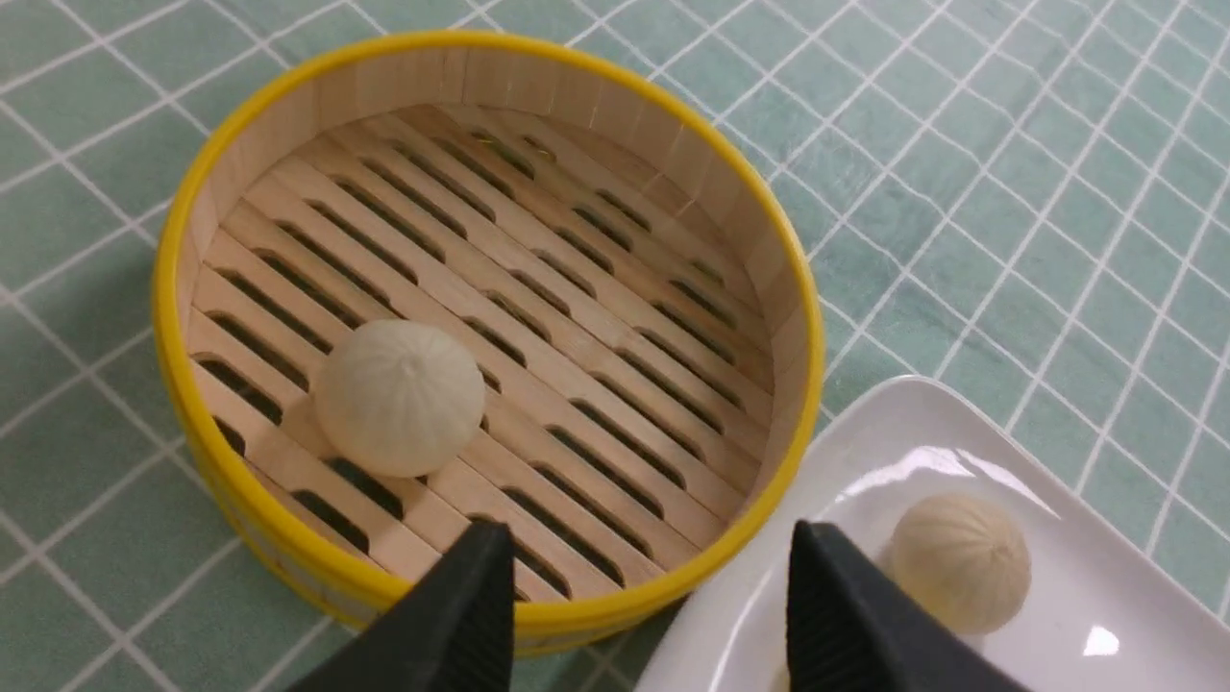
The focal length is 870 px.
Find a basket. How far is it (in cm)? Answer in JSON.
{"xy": [458, 181], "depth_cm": 35.0}
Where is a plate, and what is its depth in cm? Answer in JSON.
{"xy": [1112, 630], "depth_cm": 36.4}
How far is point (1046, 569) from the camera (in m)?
0.37
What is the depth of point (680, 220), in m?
0.36
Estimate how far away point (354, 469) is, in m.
0.29
